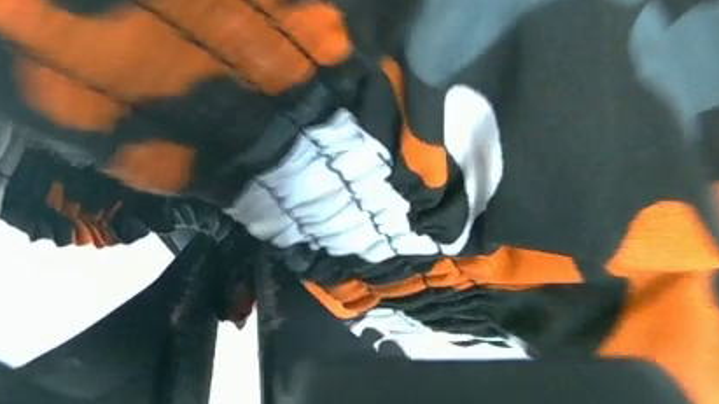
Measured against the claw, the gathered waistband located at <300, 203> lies right.
